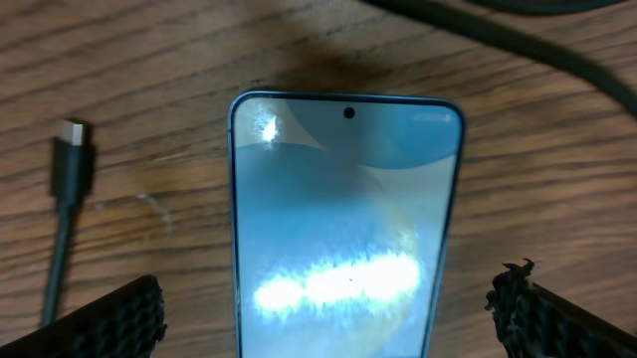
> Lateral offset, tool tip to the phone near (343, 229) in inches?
right by 0.4
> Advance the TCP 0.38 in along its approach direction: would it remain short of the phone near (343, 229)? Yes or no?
Yes.
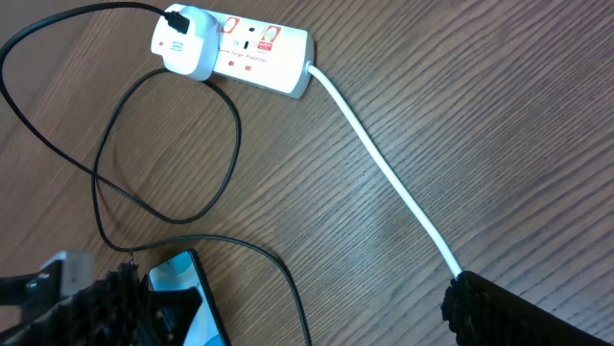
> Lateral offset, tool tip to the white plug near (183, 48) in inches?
left by 4.9
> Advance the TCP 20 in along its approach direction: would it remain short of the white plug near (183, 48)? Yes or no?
No.
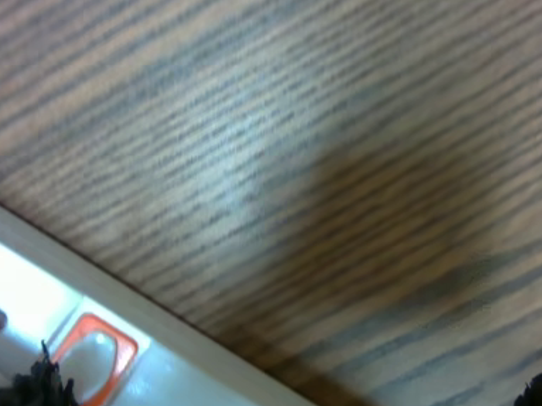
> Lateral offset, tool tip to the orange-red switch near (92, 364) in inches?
left by 1.9
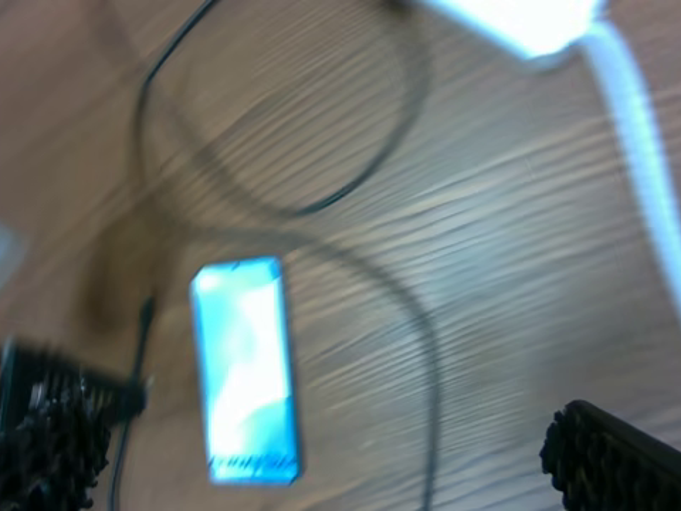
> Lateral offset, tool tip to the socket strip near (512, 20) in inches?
right by 3.9
